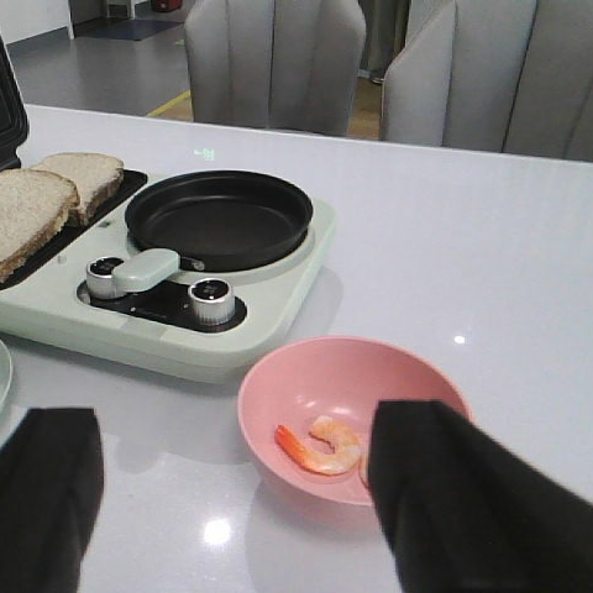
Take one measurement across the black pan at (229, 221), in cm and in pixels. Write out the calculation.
True size ≈ 15.7 cm
Opposite edges: (126, 221), (309, 221)
Apparent size = 309 - 126 = 183 px
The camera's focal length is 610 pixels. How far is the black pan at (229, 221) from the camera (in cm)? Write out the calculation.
Distance from the camera = focal length · true size / apparent size = 610 · 15.7 / 183 = 52.3 cm
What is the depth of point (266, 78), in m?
1.78
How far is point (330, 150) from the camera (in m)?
0.86
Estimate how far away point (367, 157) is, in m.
0.83
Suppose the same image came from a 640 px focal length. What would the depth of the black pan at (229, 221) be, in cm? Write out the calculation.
Distance from the camera = focal length · true size / apparent size = 640 · 15.7 / 183 = 54.9 cm
